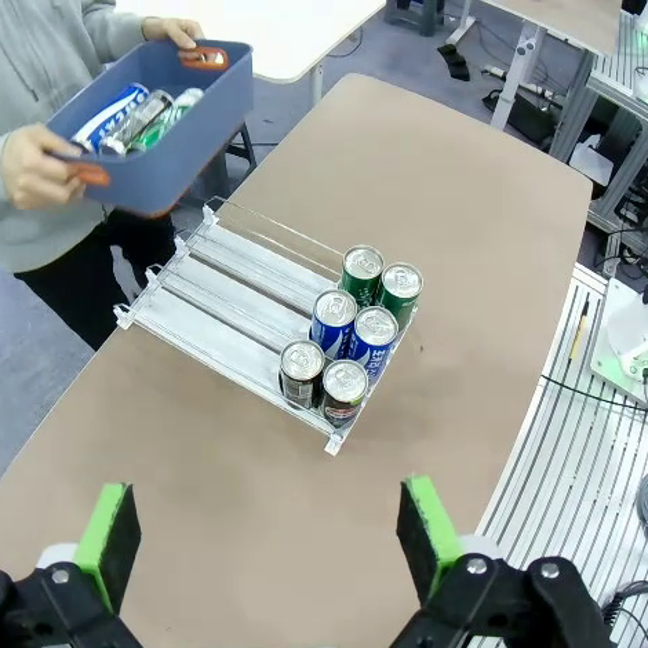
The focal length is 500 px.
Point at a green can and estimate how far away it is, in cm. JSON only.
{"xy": [364, 262], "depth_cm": 60.8}
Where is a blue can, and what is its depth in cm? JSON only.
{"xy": [375, 330], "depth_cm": 56.6}
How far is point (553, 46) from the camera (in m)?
2.552
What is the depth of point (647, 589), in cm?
60.9
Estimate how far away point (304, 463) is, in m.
0.640
